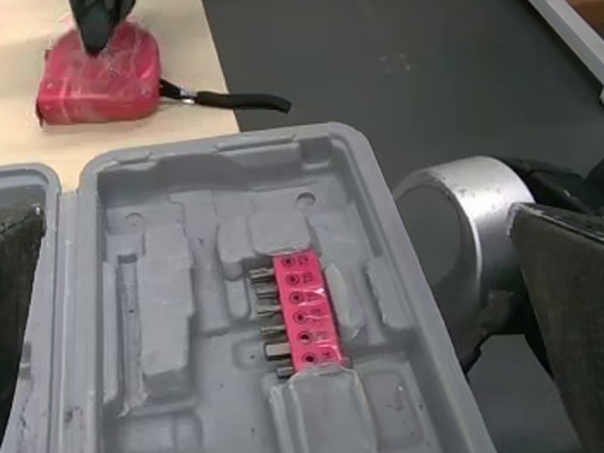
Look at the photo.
Q: I need to know which of point x=416, y=210 and point x=354, y=316 is farther from the camera.
A: The farther one is point x=416, y=210.
Q: Is point x=603, y=311 less than 15 cm away from where the picture was taken? Yes or no?
A: yes
Q: From the camera, how far is point x=254, y=380?
A: The camera is 23.2 cm from point x=254, y=380.
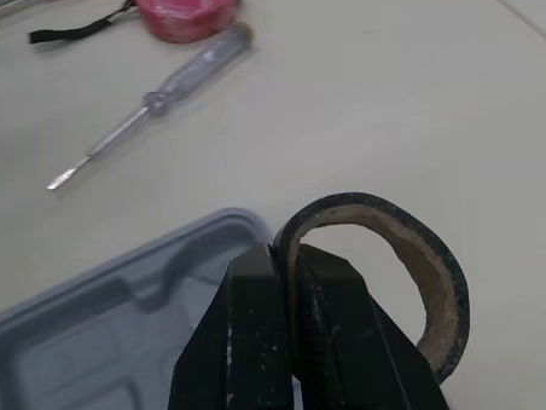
Q: I need to know which of point x=139, y=18 and point x=207, y=353 is farther from the camera.
A: The farther one is point x=139, y=18.
Q: Is point x=19, y=41 less than 60 cm away from where the picture was taken? Yes or no?
A: yes
Q: From the camera, how far is point x=183, y=379?
A: The camera is 6.2 cm from point x=183, y=379.
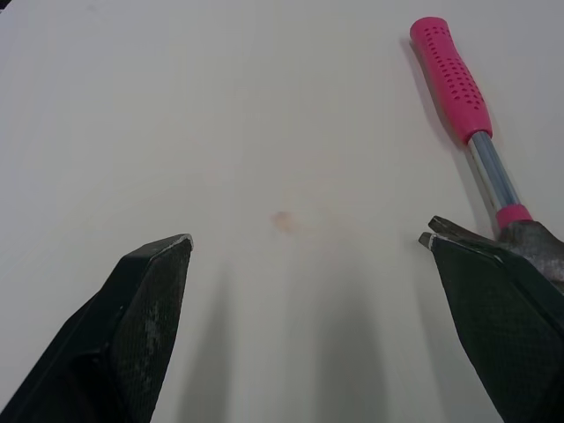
Q: I need to know which of point x=506, y=173 and point x=328, y=382 is farther from the camera.
A: The farther one is point x=506, y=173.
Q: Is point x=166, y=351 less than 5 cm away from where the picture was taken? Yes or no?
A: no
Q: From the camera, how far is point x=522, y=402?
A: The camera is 6.5 cm from point x=522, y=402.
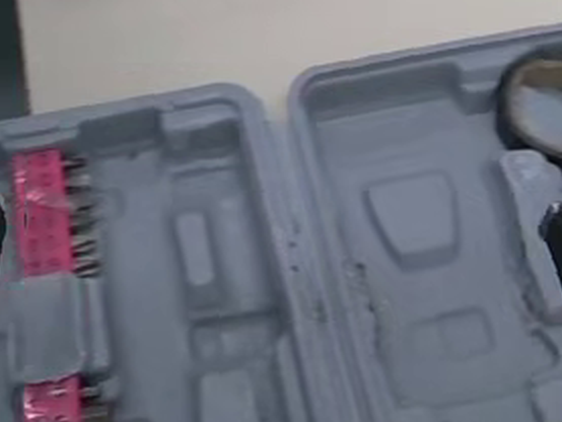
Q: Is point x=37, y=51 less than 60 cm away from where the picture was taken? Yes or no?
A: yes
Q: From the camera, how far is point x=228, y=311?
A: The camera is 24.4 cm from point x=228, y=311.
